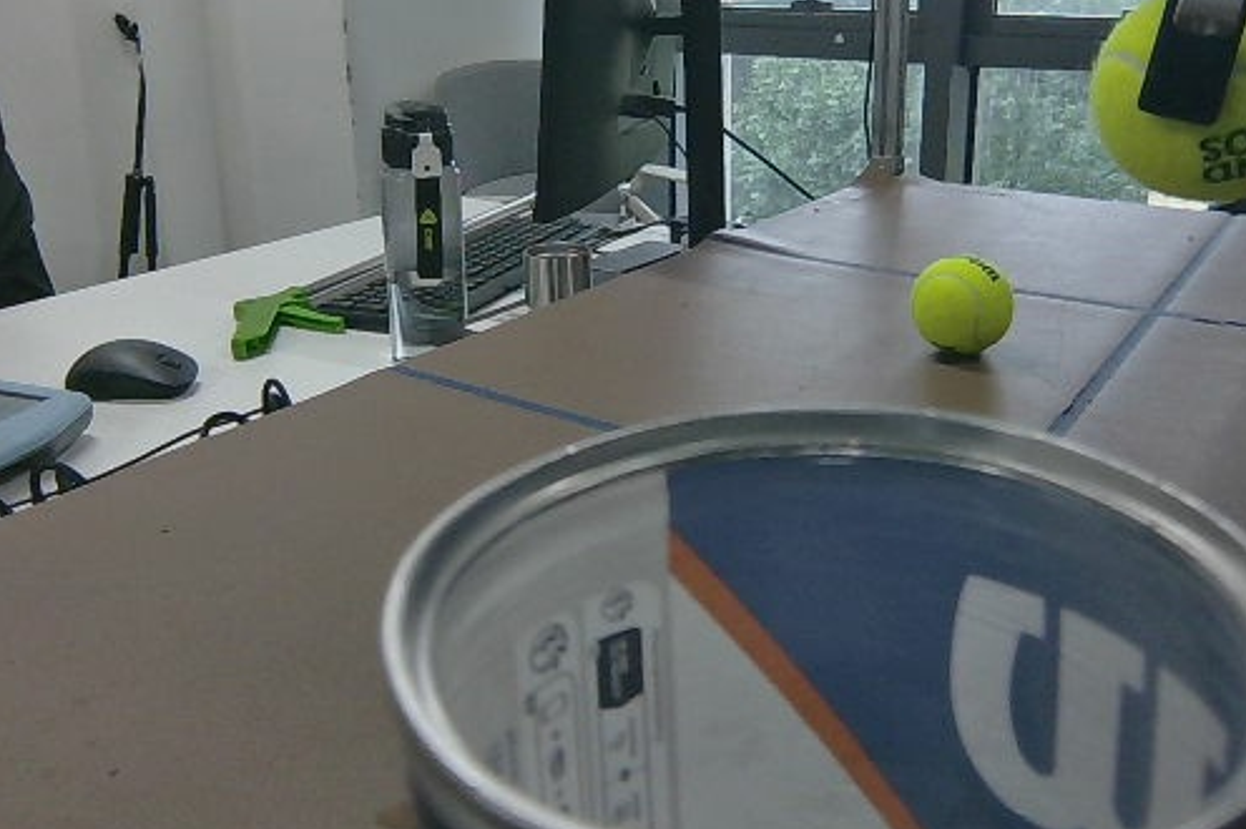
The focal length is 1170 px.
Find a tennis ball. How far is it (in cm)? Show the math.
Position in the image: (963, 302)
Opposite edges: (913, 305), (1013, 305)
Size in pixels = 1013 − 913 = 100 px
Physical size ≈ 6.5 cm
Depth = focal length × physical size / size in pixels = 1170 × 6.5 / 100 = 76.0 cm
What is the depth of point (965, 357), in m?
0.78
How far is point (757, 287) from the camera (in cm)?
95.0
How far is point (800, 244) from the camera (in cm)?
108.9
